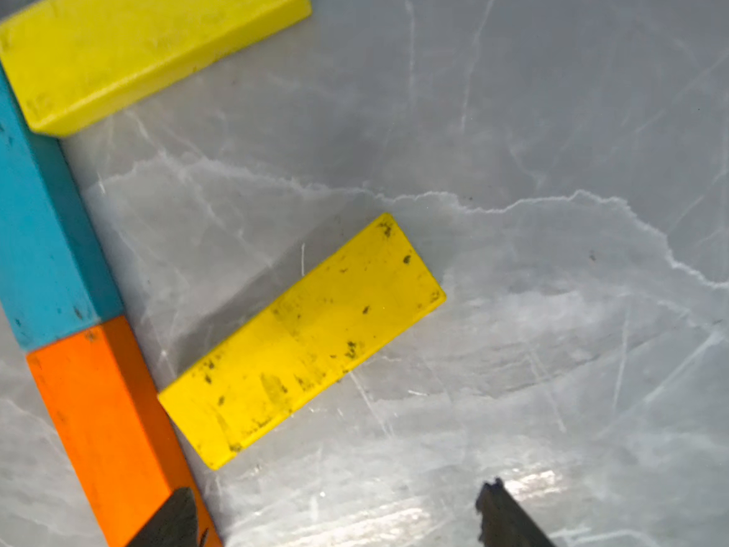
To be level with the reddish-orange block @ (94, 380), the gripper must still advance 0.043 m.
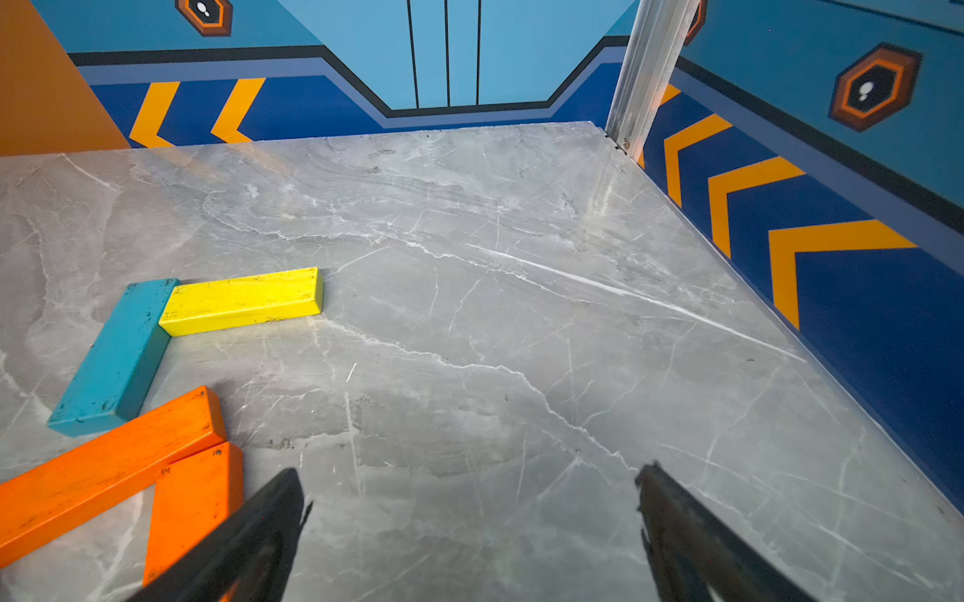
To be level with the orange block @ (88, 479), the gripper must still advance 0.035 m.
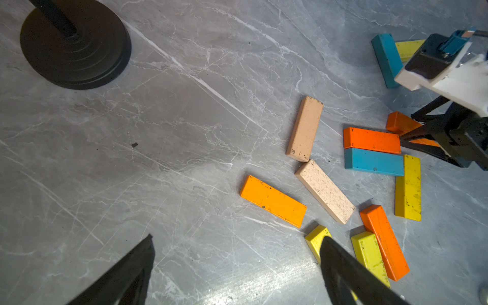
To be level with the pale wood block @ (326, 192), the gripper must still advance 0.119 m.
